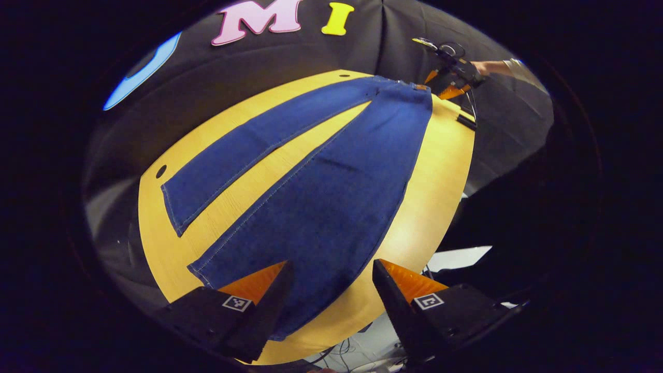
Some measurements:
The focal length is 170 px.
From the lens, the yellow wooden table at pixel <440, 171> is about 27.2 centimeters away.
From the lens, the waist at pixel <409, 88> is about 49.6 centimeters away.
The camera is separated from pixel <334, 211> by 23.0 centimeters.
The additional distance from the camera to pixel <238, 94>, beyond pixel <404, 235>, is 25.2 centimeters.
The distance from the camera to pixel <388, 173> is 26.8 centimeters.
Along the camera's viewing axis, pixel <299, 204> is 24.0 centimeters out.
